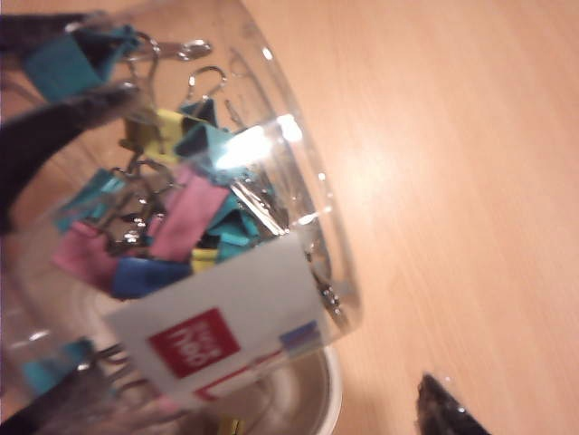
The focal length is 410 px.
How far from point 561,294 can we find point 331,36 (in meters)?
0.286

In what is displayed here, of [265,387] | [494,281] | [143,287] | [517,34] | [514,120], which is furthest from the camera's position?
[517,34]

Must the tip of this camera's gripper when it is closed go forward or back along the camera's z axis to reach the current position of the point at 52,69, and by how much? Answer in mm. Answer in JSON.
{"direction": "back", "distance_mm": 19}

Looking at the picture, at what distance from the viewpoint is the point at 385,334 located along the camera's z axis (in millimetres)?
255

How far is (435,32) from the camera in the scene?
394 millimetres

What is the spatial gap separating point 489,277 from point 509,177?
87mm

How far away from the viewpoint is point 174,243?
0.073m

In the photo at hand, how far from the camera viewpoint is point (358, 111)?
345 millimetres

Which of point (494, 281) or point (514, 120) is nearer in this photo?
point (494, 281)

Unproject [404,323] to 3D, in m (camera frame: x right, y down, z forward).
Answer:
(0.069, 0.067, 0.259)

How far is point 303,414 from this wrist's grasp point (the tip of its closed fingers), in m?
0.119

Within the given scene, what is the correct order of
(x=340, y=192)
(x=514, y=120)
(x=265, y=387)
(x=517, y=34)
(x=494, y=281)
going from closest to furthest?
(x=265, y=387), (x=494, y=281), (x=340, y=192), (x=514, y=120), (x=517, y=34)

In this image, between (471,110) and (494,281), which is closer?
(494,281)

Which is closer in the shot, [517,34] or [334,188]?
[334,188]

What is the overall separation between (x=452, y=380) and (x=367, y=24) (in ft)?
1.059

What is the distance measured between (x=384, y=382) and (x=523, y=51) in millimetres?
329

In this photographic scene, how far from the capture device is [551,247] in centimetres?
28.5

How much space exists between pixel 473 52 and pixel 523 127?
3.63 inches

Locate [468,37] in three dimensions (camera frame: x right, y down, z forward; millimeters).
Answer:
(164, -169, 391)

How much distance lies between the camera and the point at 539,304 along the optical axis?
0.872ft

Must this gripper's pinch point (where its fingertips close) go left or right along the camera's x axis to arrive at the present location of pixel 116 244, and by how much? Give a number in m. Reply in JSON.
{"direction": "left", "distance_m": 0.024}

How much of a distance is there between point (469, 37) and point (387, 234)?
0.231 metres

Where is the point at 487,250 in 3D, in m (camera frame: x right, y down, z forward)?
(0.132, 0.024, 0.284)

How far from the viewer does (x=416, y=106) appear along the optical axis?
348 mm

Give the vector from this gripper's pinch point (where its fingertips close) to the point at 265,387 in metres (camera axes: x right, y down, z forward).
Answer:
(-0.008, 0.059, 0.137)

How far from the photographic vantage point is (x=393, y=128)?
13.22 inches

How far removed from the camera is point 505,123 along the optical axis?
0.340m
